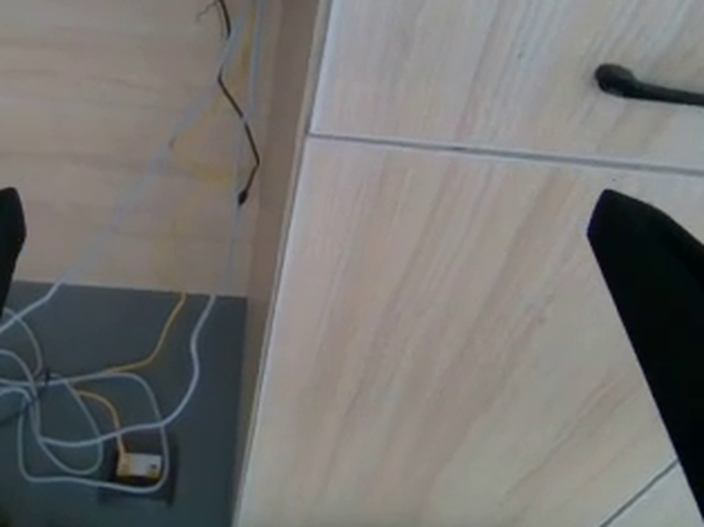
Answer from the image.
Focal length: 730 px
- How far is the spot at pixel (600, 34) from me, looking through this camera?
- 42.6 cm.
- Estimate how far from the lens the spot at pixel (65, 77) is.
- 97.8 cm.
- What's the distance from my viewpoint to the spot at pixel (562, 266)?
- 58.4 cm.
